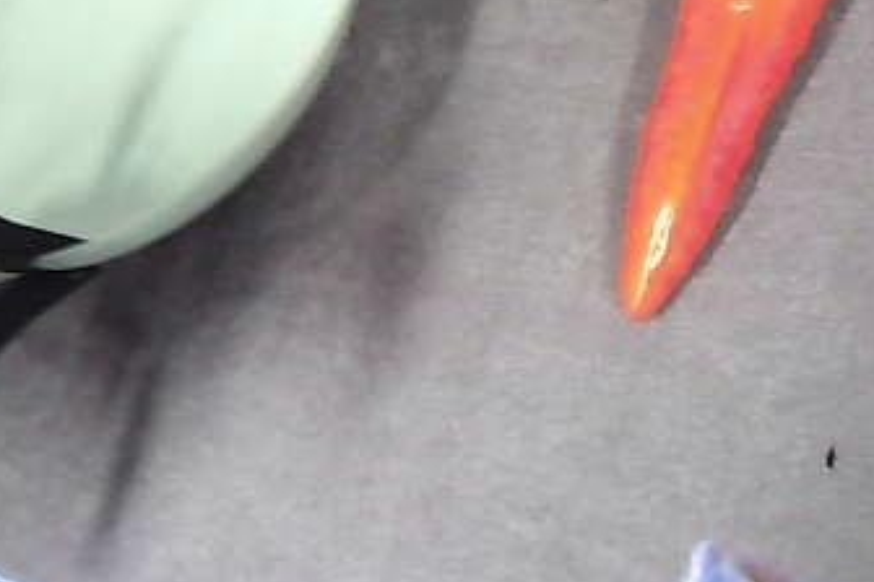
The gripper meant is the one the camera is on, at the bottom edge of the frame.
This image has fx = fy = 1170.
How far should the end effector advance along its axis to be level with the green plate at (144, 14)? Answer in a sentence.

The approach-axis offset between the TCP and the green plate at (144, 14) is 0.345 m.

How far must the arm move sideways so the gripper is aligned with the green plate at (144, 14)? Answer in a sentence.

In the left-right direction, the green plate at (144, 14) is displaced from the claw by 0.057 m left.

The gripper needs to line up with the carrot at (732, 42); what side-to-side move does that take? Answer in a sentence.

Measured left/right from the fingertips, the carrot at (732, 42) sits 0.123 m right.

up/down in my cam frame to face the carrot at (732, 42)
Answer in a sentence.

Aiming the end effector at the carrot at (732, 42) requires, in the camera image, a move up.

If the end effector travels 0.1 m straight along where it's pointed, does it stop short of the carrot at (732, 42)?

Yes.

